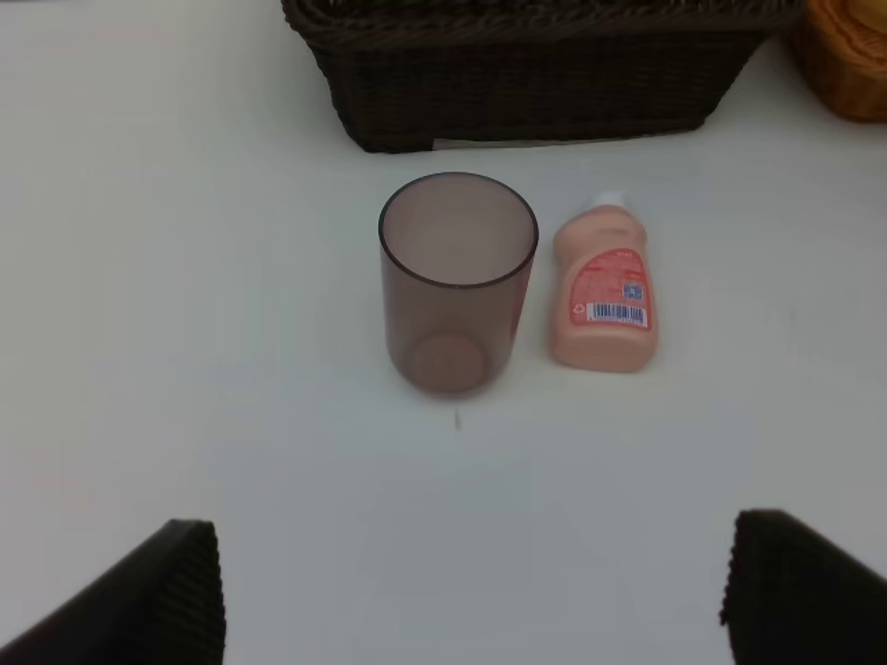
Give me the longest visible dimension of the mauve cup at pixel (x=458, y=232). (in metres)
0.109 meters
What's the straight distance from the mauve cup at pixel (x=458, y=232) over to the pink bottle at pixel (x=604, y=326)? (in metres)
0.093 meters
Please work out how wide the pink bottle at pixel (x=604, y=326) is. (in metres)
0.046 meters
Tell me how wide the mauve cup at pixel (x=458, y=232) is. (in metres)
0.061 meters
